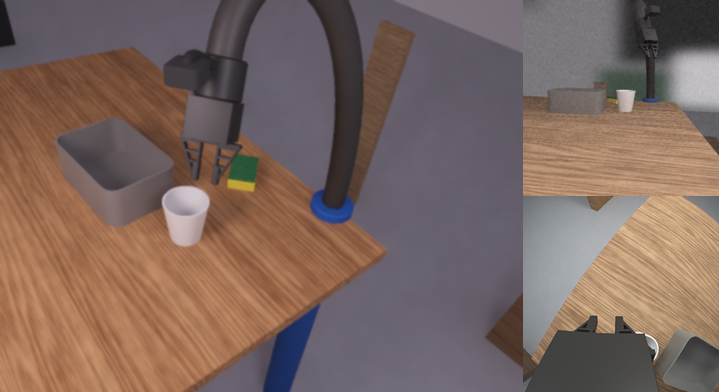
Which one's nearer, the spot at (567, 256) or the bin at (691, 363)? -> the bin at (691, 363)
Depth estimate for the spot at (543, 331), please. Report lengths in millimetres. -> about 1198 millimeters
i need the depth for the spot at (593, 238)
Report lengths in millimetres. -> about 1273 millimeters
